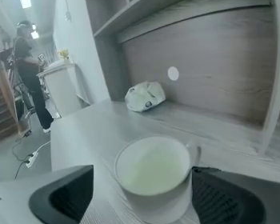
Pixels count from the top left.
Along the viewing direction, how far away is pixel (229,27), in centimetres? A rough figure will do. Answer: 21
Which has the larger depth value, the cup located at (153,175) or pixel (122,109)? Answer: pixel (122,109)
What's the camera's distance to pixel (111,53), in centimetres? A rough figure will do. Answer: 57
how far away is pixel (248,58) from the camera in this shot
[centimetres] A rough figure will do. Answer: 21
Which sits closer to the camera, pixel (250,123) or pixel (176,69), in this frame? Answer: pixel (250,123)
